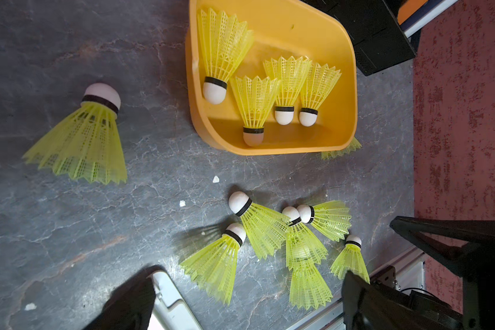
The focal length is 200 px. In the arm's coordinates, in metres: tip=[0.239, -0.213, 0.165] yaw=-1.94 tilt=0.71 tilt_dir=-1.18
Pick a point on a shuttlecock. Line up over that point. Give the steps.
Shuttlecock: at (80, 149)
Spot straight below the gripper: (176, 221)
Offset right in the image ≈ -0.076 m
Offset up in the image ≈ 0.067 m
Image right, in the arm's axes = (cos(yaw), sin(yaw)) = (cos(-1.94), sin(-1.94)) = (-0.361, -0.933)
Image up, in the arm's axes = (-sin(yaw), cos(yaw)) = (0.933, -0.361)
Move = offset right · image right + offset up · image up = -0.076 · (-0.361, -0.933) + 0.067 · (0.933, -0.361) = (0.090, 0.047) m
New position = tip + move = (0.239, -0.213) + (0.090, 0.047) = (0.329, -0.166) m
Length of the move = √(0.090² + 0.047²) = 0.102 m
Lined up already (within 0.02 m)? 0.102 ≥ 0.02, so no
